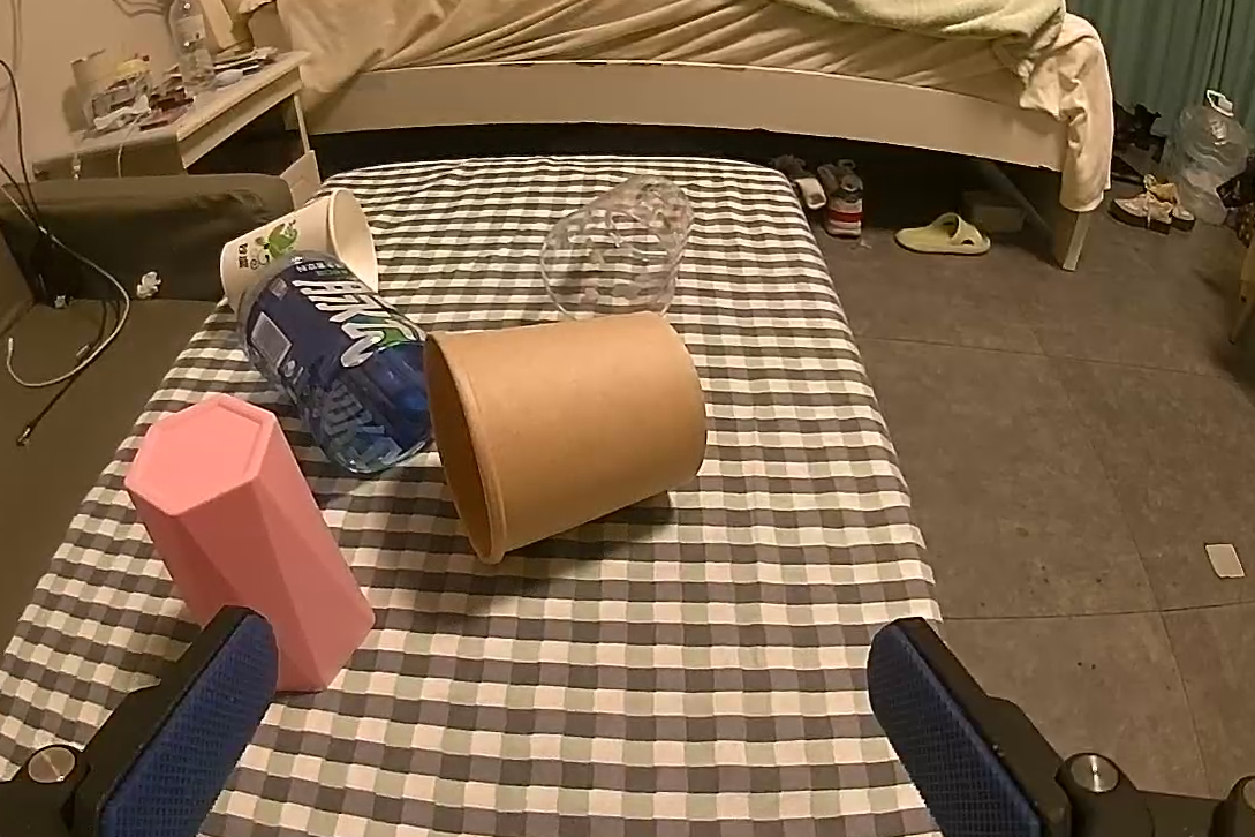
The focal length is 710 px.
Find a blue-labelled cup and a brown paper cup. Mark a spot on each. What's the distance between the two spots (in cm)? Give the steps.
Blue-labelled cup: pixel (340, 357), depth ≈ 27.3 cm
Brown paper cup: pixel (571, 427), depth ≈ 23.8 cm
Offset in the image plane ≈ 9.6 cm
Depth offset = 27.3 - 23.8 = 3.5 cm
Total distance = √(offset in the image plane² + depth offset²) = √(9.6² + 3.5²) = 10.2 cm
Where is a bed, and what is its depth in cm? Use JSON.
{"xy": [692, 17], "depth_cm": 124.6}
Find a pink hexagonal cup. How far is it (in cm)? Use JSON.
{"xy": [244, 542], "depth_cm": 19.2}
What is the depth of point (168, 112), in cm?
101.2
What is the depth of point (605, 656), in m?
0.243
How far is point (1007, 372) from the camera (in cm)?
116.3
